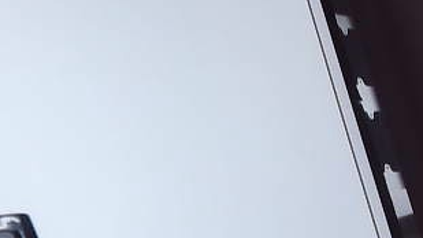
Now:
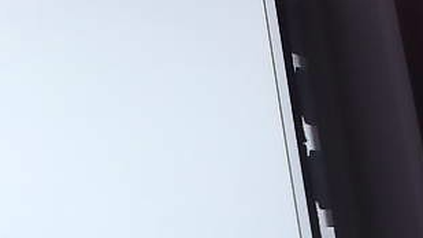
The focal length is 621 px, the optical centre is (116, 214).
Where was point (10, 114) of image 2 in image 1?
[49, 112]
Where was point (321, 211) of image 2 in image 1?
[390, 174]
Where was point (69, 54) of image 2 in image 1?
[100, 47]
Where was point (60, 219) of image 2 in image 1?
[110, 207]
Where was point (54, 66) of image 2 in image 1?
[87, 61]
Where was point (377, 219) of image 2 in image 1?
out of view
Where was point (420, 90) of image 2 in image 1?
out of view
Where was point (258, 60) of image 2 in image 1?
[298, 27]
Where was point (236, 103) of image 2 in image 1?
[279, 73]
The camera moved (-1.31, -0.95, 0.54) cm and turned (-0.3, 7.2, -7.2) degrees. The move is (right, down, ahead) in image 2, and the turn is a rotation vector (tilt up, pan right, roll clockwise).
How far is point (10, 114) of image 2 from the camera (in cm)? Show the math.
In image 1: (49, 112)
Lens distortion: small
With the camera's turn undone = (49, 112) rotated by (0.3, -7.2, 7.2) degrees = (-17, 94)
Disparity in x = -17 - 10 = -27 px
Pixels from centre = -17 - 116 = -133 px
Depth = (focal length * move right - pixels from centre * move ahead) / disparity = (621 * (-1.31) - (-133) * 0.54) / (-27) = (-813.51 - (-71.82)) / (-27) = -741.69 / (-27) = 27.5 cm
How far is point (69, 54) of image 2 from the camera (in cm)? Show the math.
In image 1: (100, 47)
Lens distortion: small
With the camera's turn undone = (100, 47) rotated by (0.3, -7.2, 7.2) degrees = (43, 36)
Disparity in x = 43 - 69 = -26 px
Pixels from centre = 43 - 116 = -73 px
Depth = (focal length * move right - pixels from centre * move ahead) / disparity = (621 * (-1.31) - (-73) * 0.54) / (-26) = (-813.51 - (-39.42)) / (-26) = -774.09 / (-26) = 29.8 cm
